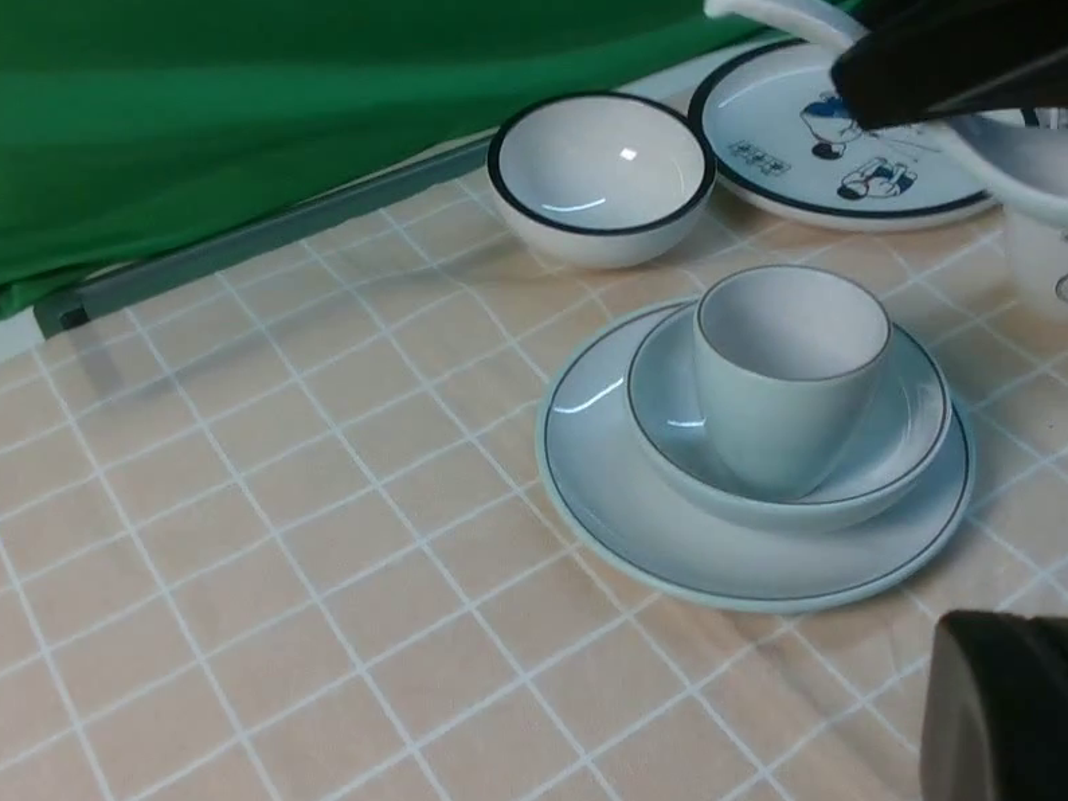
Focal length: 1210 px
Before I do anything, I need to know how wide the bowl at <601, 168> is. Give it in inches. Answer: 4.3 inches
